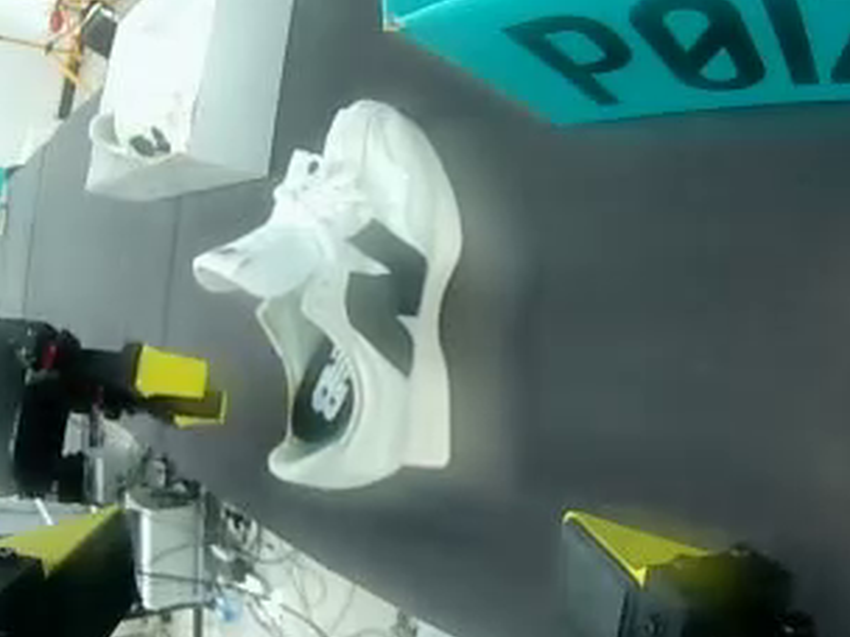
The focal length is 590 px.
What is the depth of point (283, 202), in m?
0.404
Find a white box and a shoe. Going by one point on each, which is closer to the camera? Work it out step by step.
White box: pixel (177, 79), depth ≈ 76.1 cm
Shoe: pixel (350, 266), depth ≈ 39.0 cm
Comparison: 39.0 < 76.1
Answer: shoe
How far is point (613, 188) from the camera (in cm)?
33.0
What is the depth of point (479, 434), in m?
0.397
